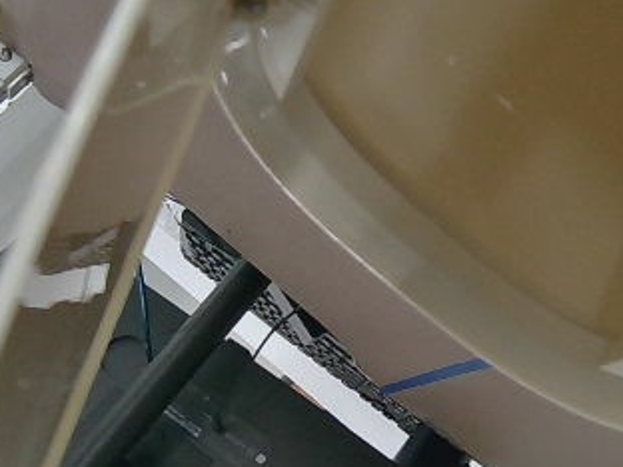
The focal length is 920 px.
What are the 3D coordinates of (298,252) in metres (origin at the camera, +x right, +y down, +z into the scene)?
(-0.009, 0.014, 0.661)

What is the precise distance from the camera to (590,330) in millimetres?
201

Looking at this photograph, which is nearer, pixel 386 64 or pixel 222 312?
pixel 386 64

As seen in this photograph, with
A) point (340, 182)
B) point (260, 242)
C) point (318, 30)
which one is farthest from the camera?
point (260, 242)

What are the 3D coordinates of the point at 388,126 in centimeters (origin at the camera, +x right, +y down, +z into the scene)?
(1.7, -2.4, 21.1)

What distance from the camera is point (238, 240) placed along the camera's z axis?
72.8 cm

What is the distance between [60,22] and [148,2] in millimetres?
545

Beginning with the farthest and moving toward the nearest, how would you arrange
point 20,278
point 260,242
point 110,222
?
point 260,242, point 110,222, point 20,278

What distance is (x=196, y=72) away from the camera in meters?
0.162

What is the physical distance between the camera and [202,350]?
2.635 feet

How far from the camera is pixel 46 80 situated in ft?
2.375

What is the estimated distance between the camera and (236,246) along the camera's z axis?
2.430 feet

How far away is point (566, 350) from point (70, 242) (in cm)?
12.7

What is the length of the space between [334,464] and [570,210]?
662mm

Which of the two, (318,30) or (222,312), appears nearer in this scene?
(318,30)

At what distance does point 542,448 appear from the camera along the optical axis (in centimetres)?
64.6

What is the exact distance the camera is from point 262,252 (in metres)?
0.710

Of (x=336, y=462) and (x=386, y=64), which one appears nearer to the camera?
(x=386, y=64)

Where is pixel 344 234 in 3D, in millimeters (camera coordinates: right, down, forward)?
(7, 0, 209)

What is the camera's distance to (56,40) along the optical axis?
64.9cm

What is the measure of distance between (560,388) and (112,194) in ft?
0.377

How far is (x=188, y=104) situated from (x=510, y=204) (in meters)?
0.080

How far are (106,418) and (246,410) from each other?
135 mm
